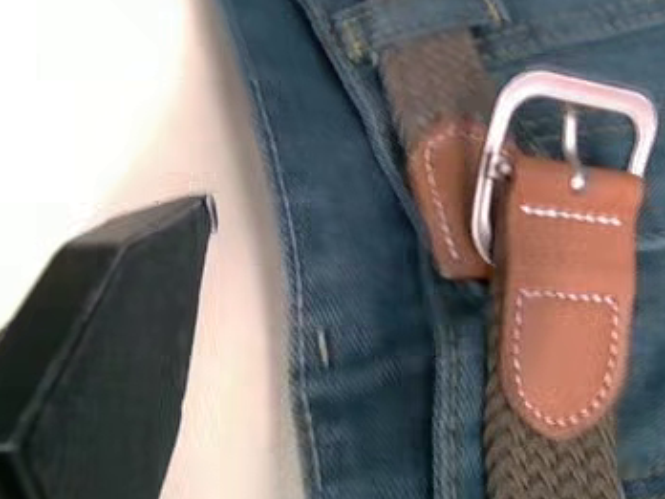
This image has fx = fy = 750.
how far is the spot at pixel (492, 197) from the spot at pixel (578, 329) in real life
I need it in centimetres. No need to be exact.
3cm
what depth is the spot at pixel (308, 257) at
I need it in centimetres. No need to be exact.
16cm
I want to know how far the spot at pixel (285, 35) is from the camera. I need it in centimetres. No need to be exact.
18cm
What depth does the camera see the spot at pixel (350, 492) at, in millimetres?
147mm
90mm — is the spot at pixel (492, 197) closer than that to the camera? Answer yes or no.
No
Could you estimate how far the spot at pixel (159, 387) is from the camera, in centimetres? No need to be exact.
9cm
